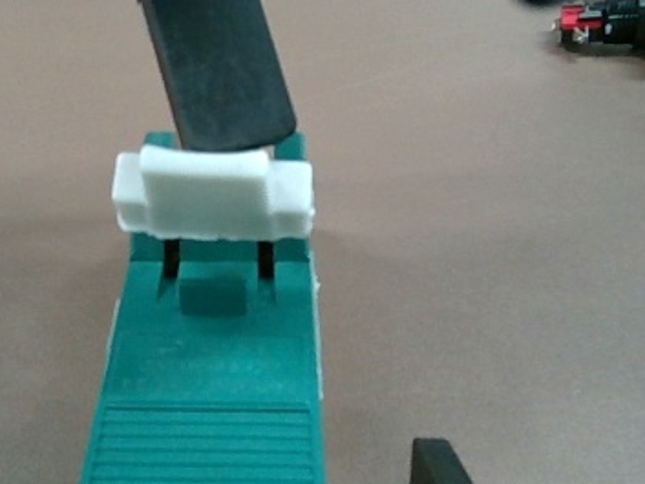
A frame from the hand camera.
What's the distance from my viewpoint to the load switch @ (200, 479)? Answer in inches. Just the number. 4.8
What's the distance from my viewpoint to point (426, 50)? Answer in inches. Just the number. 13.1
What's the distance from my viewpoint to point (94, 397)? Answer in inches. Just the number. 6.6
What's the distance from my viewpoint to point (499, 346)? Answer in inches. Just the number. 7.5
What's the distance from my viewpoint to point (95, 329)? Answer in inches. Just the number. 7.3
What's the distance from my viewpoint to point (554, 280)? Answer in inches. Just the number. 8.4
